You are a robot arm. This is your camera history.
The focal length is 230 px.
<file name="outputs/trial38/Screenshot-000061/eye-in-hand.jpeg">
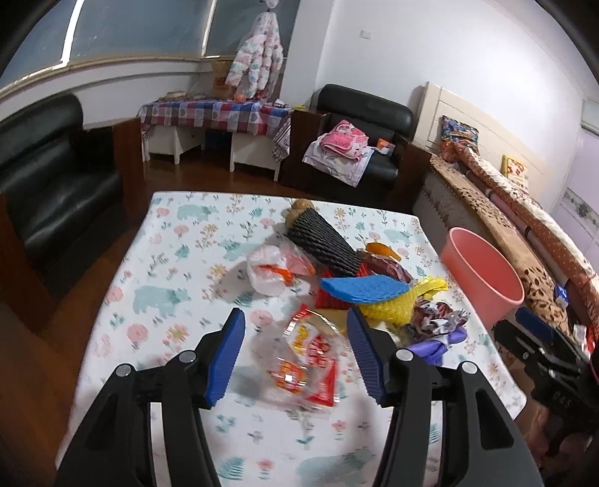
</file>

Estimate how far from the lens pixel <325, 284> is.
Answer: Roughly 23.2 centimeters.
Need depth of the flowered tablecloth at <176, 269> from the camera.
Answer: Roughly 24.6 centimeters.
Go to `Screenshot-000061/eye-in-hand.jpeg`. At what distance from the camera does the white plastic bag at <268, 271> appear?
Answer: Roughly 23.2 centimeters.
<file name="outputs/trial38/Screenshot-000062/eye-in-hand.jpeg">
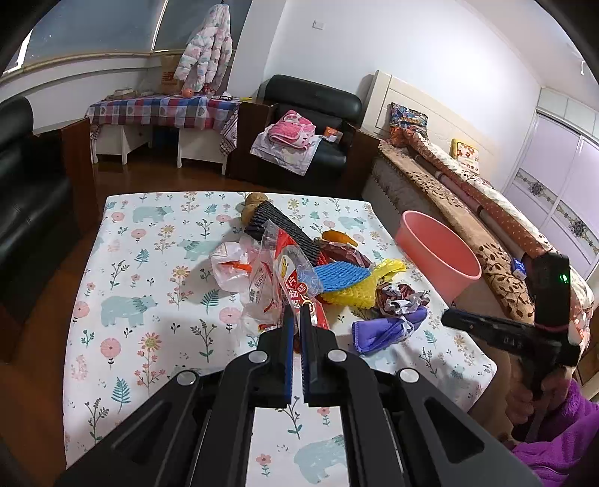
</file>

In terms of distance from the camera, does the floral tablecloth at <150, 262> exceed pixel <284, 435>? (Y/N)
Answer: Y.
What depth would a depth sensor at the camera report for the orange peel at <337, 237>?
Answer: Roughly 33.1 centimeters.
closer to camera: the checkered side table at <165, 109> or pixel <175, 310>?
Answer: Pixel <175, 310>.
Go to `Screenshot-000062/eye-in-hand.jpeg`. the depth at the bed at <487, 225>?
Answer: Roughly 73.7 centimeters.
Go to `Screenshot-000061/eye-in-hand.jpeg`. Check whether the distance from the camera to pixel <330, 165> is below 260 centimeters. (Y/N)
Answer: Y.
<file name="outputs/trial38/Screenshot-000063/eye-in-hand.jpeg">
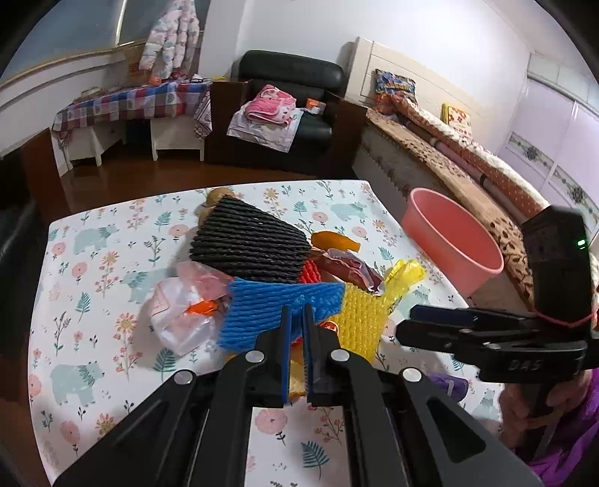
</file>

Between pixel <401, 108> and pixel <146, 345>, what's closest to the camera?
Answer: Pixel <146, 345>.
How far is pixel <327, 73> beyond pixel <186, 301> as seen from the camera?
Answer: Roughly 119.0 centimeters.
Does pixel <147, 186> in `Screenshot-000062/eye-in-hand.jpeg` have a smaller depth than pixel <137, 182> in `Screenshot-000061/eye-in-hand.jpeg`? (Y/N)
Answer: N.
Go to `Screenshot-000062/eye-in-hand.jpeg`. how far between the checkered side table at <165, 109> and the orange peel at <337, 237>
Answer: Roughly 149.8 centimeters.
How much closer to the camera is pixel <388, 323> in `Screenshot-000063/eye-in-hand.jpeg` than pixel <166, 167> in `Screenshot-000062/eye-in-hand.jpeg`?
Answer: 120.6 centimeters.
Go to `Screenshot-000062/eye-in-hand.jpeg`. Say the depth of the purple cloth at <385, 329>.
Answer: Roughly 22.4 centimeters.
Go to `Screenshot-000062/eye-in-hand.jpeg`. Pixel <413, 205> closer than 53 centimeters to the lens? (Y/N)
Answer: N.
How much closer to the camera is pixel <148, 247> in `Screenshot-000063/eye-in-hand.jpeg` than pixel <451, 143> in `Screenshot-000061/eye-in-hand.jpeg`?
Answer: 111.5 centimeters.
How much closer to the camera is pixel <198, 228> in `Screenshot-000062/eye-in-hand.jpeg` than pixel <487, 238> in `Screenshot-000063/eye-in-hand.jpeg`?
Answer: 4.9 centimeters.
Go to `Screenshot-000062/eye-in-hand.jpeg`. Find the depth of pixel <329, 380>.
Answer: Roughly 6.7 centimeters.
